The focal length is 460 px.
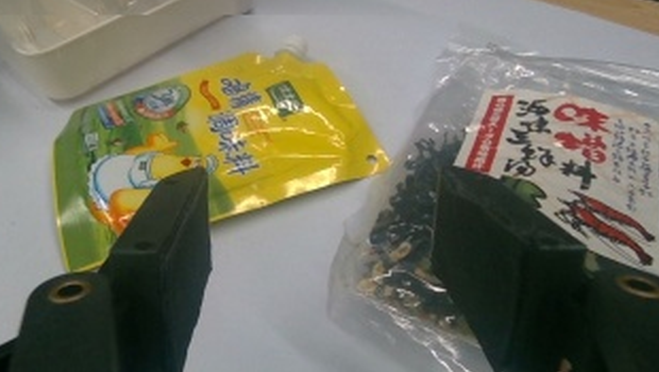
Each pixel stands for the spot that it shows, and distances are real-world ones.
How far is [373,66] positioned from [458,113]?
0.09 meters

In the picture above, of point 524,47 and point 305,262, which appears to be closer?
point 305,262

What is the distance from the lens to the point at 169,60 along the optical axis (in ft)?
1.25

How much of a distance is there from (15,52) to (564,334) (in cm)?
36.6

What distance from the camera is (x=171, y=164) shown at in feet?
0.91

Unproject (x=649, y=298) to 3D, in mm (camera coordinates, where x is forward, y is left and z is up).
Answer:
(66, -42, -15)

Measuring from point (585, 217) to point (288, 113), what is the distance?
0.583 ft

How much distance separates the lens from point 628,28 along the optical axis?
0.40m

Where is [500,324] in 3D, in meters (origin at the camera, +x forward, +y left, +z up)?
(0.079, -0.027, -0.022)

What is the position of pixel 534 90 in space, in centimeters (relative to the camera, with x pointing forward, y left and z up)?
(30.9, -13.1, 6.2)

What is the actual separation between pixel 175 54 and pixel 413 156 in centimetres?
23.5

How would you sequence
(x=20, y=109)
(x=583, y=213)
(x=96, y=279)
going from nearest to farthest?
(x=96, y=279)
(x=583, y=213)
(x=20, y=109)

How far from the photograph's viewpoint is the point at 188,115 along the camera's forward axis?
0.31 metres

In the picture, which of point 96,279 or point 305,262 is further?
point 305,262

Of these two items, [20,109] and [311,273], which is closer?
[311,273]

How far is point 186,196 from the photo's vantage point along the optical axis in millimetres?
86

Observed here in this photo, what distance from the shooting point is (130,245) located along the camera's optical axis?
0.07 m

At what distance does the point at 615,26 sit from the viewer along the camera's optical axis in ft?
1.31

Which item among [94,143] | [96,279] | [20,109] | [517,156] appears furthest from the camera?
[20,109]

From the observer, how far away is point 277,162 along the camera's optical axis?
0.28 m

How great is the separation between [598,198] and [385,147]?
0.12 metres

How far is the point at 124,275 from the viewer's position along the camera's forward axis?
67 mm

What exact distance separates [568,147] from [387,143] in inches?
4.04
